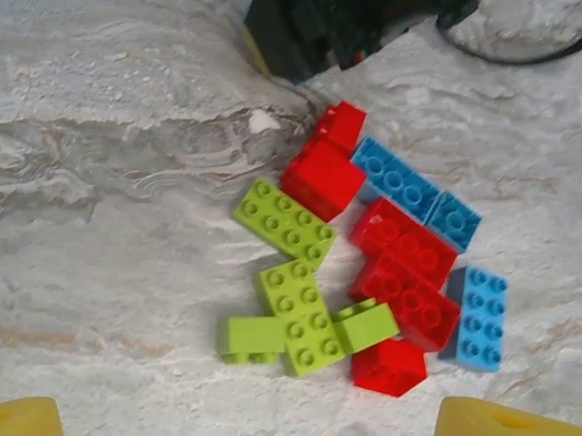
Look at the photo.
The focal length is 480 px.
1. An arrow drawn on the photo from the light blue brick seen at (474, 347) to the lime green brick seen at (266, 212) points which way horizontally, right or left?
Left
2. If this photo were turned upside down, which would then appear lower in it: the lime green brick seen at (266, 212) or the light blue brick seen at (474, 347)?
The lime green brick
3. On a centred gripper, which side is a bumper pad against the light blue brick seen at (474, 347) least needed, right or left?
Left
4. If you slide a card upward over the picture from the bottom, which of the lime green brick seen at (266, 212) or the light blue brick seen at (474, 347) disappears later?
The lime green brick
